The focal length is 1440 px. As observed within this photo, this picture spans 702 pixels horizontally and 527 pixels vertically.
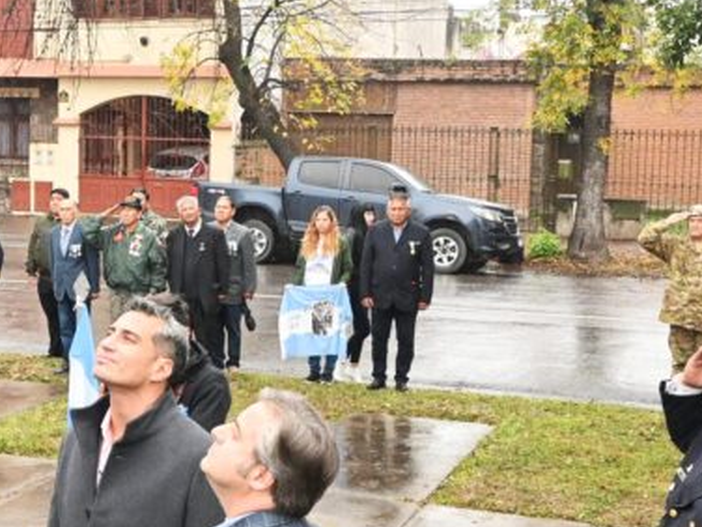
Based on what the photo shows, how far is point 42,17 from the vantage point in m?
34.8

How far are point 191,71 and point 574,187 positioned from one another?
9.64 m

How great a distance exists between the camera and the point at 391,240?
12304 millimetres

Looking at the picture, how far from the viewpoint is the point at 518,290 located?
819 inches

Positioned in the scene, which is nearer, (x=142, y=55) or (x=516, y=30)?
(x=516, y=30)

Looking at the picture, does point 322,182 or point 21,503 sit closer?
point 21,503

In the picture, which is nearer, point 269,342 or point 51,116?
point 269,342

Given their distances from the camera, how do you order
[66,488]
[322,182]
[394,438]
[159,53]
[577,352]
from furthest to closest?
[159,53] > [322,182] > [577,352] > [394,438] > [66,488]

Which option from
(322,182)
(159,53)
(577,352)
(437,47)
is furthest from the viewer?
(437,47)

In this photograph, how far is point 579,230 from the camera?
2494 cm

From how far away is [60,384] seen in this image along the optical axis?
12.3 metres

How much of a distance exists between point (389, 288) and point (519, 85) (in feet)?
67.8

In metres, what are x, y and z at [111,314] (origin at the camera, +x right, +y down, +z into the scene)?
(-2.61, 0.55, 15.47)

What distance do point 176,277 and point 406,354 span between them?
6.88 ft

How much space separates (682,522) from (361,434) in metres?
6.60

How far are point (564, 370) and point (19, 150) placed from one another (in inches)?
991

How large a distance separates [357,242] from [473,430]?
13.1 ft

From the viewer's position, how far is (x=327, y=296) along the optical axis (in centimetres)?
1234

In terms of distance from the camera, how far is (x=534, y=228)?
2971 cm

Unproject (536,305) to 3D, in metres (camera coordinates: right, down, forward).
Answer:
(2.39, 0.56, 19.04)

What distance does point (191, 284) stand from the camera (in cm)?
1239

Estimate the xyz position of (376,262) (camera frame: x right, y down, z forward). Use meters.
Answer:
(0.20, 0.00, 12.24)

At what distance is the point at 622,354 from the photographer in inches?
590
